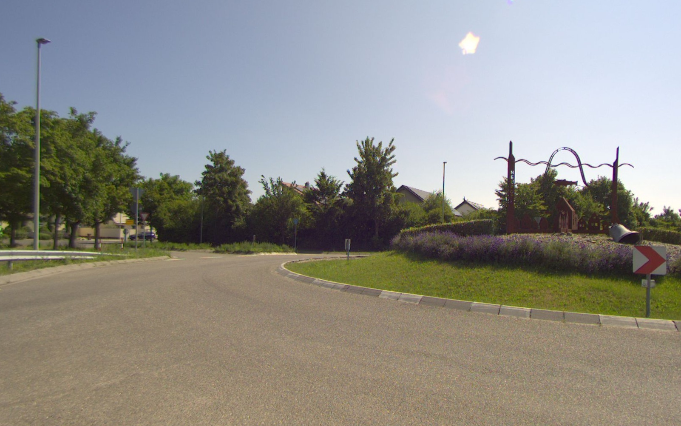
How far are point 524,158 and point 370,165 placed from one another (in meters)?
24.1

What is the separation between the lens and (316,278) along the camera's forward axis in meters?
10.7

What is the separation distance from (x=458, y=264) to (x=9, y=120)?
21.4 meters

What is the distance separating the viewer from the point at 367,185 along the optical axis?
131 feet

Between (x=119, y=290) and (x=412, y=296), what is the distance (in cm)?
636

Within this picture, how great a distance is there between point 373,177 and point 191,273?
93.9 feet

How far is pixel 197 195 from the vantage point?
55556 millimetres

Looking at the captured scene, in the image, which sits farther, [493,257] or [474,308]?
[493,257]

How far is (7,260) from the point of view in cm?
1253

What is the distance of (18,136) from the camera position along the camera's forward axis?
20.2m

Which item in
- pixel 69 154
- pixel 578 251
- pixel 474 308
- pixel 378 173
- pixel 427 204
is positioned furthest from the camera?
pixel 427 204

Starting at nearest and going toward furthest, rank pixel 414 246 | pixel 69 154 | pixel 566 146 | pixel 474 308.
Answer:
pixel 474 308 → pixel 414 246 → pixel 566 146 → pixel 69 154

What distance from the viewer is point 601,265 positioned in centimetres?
1022

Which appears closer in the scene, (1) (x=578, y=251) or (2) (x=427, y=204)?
(1) (x=578, y=251)

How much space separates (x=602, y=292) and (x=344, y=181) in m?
33.2

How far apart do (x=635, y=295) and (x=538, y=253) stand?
2.65 metres

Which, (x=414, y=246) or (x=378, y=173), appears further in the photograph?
(x=378, y=173)

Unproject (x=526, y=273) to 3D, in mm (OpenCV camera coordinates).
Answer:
(4590, 1440, 10207)

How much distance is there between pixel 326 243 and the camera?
1706 inches

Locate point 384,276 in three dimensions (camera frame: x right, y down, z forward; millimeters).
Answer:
(1287, 1761, 12065)

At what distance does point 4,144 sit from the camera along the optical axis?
22258 millimetres

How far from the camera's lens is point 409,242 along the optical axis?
1487 cm

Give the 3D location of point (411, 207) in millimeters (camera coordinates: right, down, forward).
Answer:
(7631, -531, 44899)
